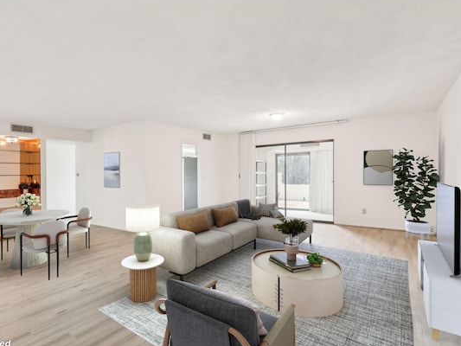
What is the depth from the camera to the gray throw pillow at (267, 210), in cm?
520.7
